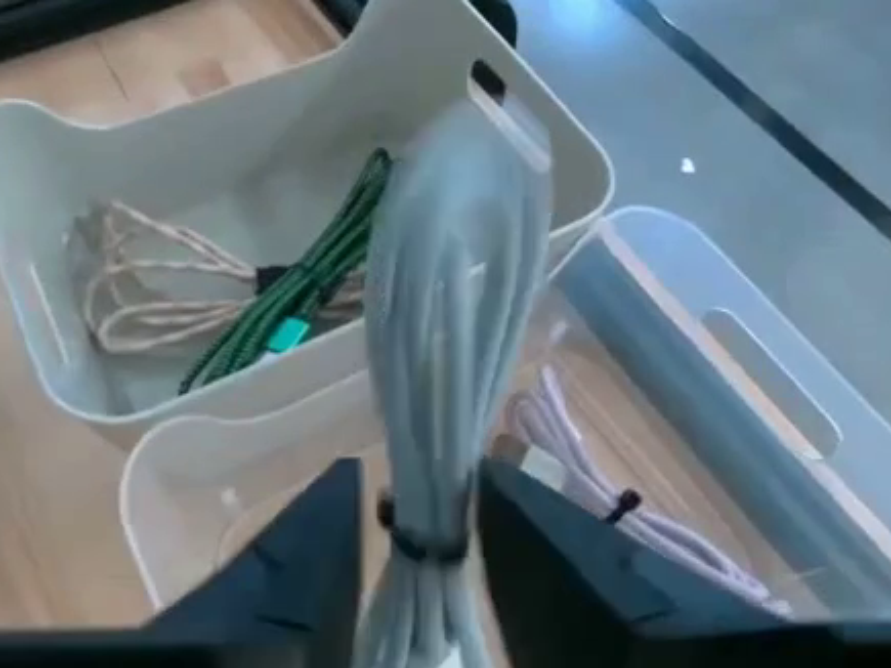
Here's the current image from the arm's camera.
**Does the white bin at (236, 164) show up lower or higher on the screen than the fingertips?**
higher

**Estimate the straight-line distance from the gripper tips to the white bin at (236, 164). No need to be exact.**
23 centimetres

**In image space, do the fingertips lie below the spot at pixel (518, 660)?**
no

